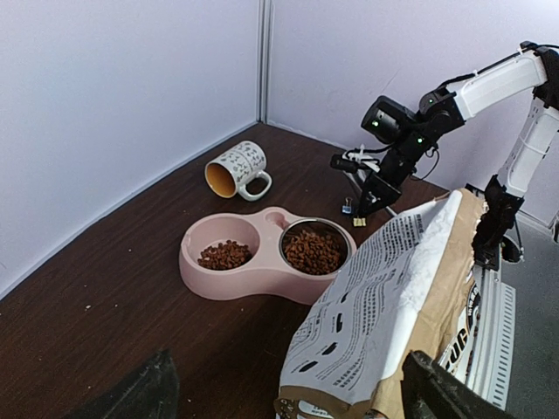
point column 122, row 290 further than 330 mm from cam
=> Yes
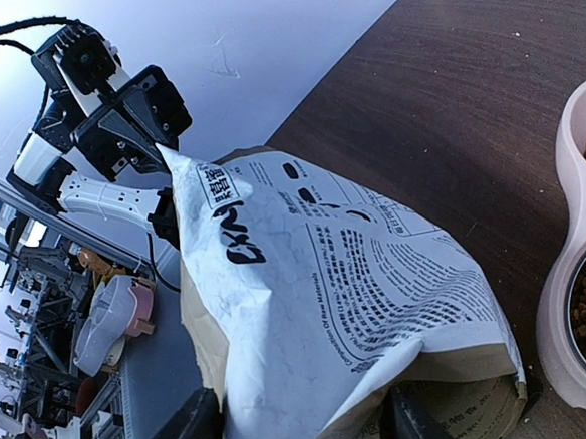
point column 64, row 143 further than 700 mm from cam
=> No
